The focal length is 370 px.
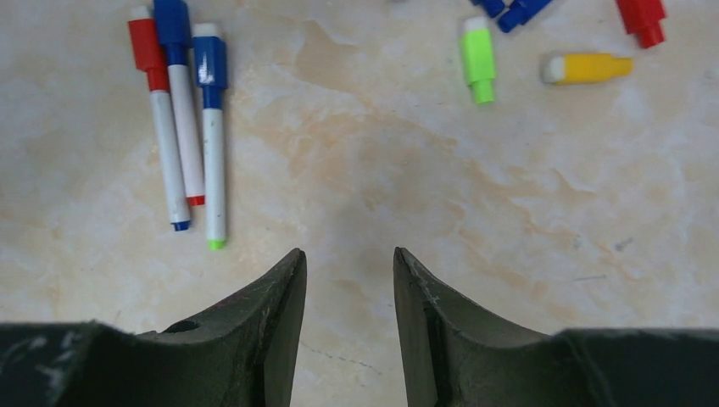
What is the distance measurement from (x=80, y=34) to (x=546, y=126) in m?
0.249

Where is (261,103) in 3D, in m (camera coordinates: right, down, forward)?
(-0.052, -0.054, 0.192)

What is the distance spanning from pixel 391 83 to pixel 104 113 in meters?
0.153

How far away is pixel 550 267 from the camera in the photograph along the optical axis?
0.651 feet

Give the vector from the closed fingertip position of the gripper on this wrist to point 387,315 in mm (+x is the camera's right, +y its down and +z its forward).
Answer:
(19, 40, 52)

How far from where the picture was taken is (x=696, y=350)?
0.109ft

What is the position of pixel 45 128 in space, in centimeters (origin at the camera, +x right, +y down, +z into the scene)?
(-16.8, -4.1, 19.4)

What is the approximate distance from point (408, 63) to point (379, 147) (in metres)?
0.046

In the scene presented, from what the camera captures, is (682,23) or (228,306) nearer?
(228,306)

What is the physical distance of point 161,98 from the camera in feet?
0.611

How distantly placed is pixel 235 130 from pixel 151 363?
168mm

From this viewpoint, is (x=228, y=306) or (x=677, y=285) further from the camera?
(x=677, y=285)

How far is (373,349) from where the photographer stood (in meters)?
0.203

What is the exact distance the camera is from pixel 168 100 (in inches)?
7.44

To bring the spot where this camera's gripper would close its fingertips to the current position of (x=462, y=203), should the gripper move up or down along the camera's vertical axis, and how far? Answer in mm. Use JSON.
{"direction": "up", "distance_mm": 22}

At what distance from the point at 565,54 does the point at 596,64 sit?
0.67 inches

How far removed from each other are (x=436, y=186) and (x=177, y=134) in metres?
0.140

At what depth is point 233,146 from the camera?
0.638 feet

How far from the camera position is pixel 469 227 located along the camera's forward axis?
0.197 metres

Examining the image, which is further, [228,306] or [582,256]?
[582,256]

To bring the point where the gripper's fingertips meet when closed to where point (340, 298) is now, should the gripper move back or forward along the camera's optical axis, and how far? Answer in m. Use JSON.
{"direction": "forward", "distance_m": 0.052}

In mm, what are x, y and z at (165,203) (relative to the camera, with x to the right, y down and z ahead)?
(-105, -2, 197)

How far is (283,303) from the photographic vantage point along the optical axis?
0.097m

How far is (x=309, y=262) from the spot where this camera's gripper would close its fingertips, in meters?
0.056

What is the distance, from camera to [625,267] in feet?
0.650
